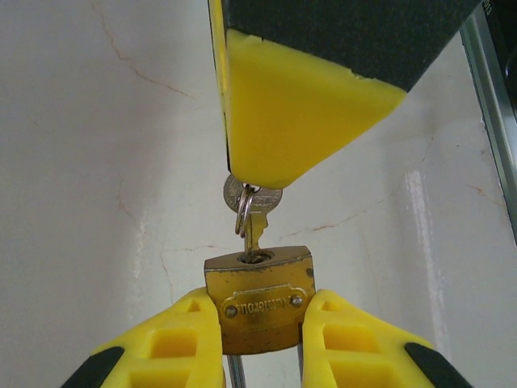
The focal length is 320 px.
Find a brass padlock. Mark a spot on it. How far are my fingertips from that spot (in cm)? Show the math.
Where the fingertips would meet: pixel (264, 311), depth: about 9.4 cm
Brass padlock: pixel (261, 298), depth: about 8.2 cm
Ahead = object depth - fingertip depth = 8.2 - 9.4 = -1.2 cm
Right of the fingertips: about -0.1 cm
Down from the fingertips: about -0.8 cm
Distance = sqrt(ahead^2 + right^2 + down^2) = sqrt((-1.2)^2 + (-0.1)^2 + (-0.8)^2) = 1.4 cm
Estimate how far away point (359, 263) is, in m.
0.20
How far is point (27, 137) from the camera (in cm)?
26.5
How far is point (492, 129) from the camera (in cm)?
21.9
